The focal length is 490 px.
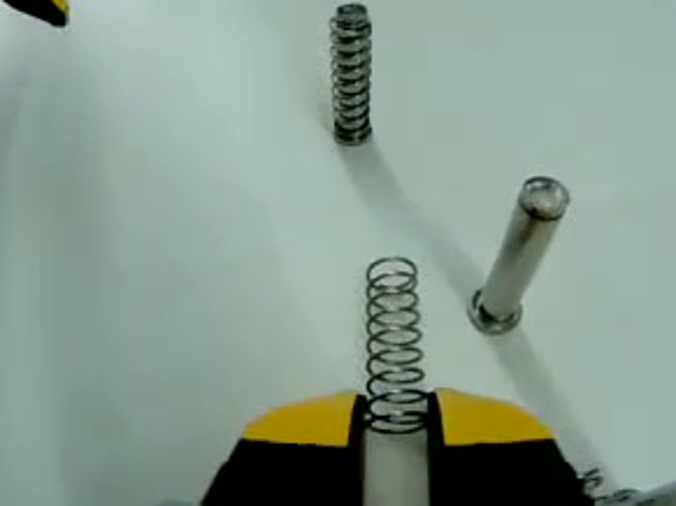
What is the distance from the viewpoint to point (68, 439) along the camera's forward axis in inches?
4.99

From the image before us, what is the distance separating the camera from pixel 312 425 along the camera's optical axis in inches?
3.59

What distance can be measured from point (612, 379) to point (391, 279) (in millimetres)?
78

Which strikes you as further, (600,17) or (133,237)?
(600,17)

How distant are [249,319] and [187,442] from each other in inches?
1.73

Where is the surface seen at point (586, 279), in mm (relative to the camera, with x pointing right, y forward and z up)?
(84, 153, -12)

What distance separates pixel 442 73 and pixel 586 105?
0.242 feet

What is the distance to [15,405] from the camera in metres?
0.132

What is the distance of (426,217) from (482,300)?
0.043m

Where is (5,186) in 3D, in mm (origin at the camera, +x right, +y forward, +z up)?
(-155, 188, 22)

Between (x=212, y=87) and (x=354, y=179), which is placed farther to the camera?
(x=212, y=87)

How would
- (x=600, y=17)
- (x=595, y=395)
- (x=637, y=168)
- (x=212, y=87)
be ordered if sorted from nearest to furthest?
(x=595, y=395), (x=637, y=168), (x=212, y=87), (x=600, y=17)

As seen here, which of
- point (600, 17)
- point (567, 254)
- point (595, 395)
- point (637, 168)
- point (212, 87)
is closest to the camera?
point (595, 395)

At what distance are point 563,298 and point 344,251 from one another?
7.5 cm

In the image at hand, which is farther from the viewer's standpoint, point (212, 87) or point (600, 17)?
point (600, 17)

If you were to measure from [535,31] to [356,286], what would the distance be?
0.646ft

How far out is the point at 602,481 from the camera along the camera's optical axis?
0.114 m

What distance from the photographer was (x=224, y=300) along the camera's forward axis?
0.510ft

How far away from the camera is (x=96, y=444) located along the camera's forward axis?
127mm

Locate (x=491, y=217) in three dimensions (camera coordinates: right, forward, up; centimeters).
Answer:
(5.5, 17.1, 1.2)

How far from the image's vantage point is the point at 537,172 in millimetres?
183

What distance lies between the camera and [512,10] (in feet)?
0.861

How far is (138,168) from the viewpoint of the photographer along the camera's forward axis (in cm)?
19.2
